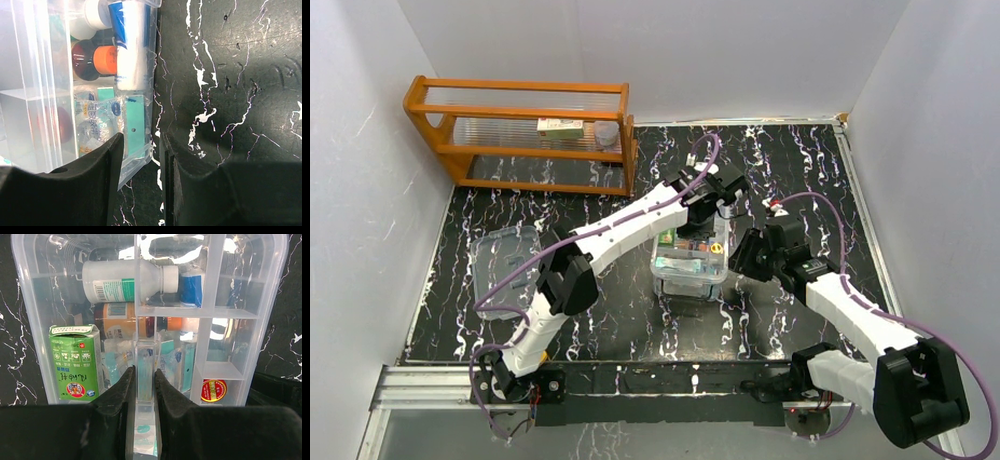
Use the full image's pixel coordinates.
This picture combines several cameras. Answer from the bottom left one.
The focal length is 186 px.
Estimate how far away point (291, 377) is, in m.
0.278
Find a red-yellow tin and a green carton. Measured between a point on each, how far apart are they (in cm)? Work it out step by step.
Red-yellow tin: pixel (212, 390), depth ≈ 15.5 cm
Green carton: pixel (75, 363), depth ≈ 13.7 cm
Gap across the image ≈ 11.1 cm
Depth gap = 15.5 - 13.7 = 1.8 cm
Total distance = sqrt(gap across the image^2 + depth gap^2) = sqrt(11.1^2 + 1.8^2) = 11.2 cm
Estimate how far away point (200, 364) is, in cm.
14.1
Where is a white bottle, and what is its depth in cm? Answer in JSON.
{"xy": [123, 281], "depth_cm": 15.4}
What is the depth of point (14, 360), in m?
0.278
